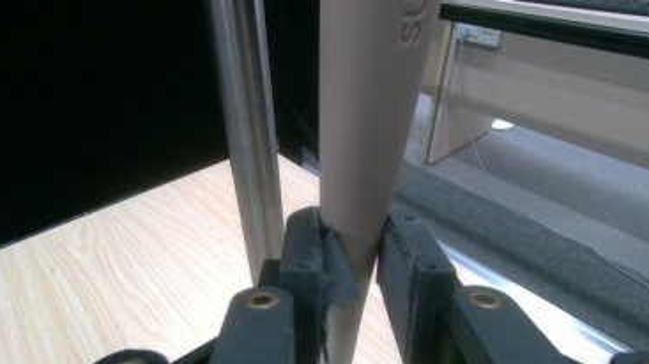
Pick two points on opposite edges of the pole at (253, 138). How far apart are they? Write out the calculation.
Real size ≈ 1.6 cm
Edge pixels: (229, 141), (274, 136)
Size in the image = √((274 − 229)² + (141 − 136)²) = 45 px
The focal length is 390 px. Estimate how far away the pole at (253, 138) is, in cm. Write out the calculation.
Distance = focal length × real size ÷ size in the image = 390 × 1.6 ÷ 45 = 13.9 cm
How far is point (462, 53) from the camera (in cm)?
160.1
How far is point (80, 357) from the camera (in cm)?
39.4
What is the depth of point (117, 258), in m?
0.504
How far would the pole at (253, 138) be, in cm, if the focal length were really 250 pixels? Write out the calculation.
Distance = focal length × real size ÷ size in the image = 250 × 1.6 ÷ 45 = 8.9 cm
